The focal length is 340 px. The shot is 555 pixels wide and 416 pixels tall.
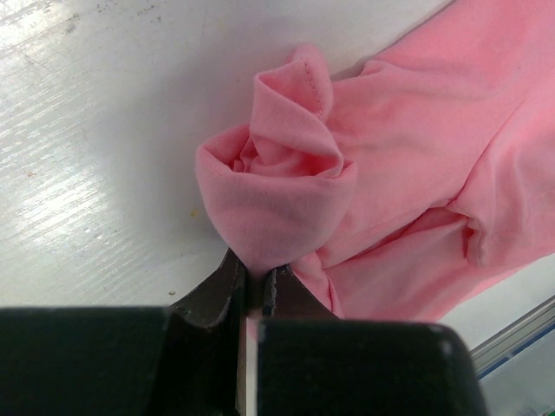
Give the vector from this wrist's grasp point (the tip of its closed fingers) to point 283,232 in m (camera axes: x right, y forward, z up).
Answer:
(0.008, -0.031, 0.010)

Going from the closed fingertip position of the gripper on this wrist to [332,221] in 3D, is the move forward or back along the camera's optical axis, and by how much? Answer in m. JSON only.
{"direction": "back", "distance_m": 0.023}

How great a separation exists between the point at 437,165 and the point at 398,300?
0.312 feet

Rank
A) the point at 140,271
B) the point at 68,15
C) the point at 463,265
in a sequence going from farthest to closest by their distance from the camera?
the point at 463,265, the point at 140,271, the point at 68,15

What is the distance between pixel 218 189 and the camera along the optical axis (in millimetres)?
116

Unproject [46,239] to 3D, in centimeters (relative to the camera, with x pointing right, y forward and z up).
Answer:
(-8.2, 12.0, -1.1)

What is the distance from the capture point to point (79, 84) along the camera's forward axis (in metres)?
0.099

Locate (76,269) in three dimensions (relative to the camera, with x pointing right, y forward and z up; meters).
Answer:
(-0.078, 0.131, -0.023)

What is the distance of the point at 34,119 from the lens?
10.0cm

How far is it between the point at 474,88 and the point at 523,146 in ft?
0.188

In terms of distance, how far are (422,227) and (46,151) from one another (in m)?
0.179

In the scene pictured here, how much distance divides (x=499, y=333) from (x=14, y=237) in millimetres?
417

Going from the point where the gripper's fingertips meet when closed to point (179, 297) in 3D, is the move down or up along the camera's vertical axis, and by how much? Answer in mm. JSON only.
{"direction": "down", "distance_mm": 24}

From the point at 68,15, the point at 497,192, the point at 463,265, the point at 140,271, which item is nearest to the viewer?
the point at 68,15

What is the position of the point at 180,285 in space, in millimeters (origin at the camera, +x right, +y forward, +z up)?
(-44, 156, -35)

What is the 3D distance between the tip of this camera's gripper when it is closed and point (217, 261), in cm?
2.3

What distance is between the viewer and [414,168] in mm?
161

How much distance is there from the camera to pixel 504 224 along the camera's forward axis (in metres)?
0.196

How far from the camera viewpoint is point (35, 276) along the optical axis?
4.98 inches

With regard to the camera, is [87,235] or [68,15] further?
[87,235]

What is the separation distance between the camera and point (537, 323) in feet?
1.241

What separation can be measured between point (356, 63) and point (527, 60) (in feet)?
0.285

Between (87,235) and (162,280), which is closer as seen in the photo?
(87,235)

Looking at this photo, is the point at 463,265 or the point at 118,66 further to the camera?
the point at 463,265

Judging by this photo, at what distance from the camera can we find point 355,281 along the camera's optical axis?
0.625ft

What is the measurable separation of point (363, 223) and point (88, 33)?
13.3 centimetres

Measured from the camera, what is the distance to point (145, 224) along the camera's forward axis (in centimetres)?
13.2
